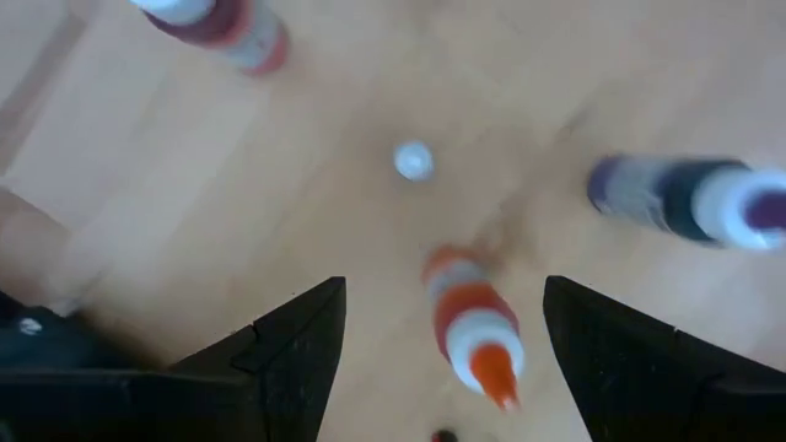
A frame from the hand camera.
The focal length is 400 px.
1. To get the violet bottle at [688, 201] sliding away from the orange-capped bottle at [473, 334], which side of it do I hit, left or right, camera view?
left
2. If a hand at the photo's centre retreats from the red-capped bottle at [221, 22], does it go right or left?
right
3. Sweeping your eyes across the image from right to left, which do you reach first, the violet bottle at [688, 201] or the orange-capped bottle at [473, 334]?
the violet bottle
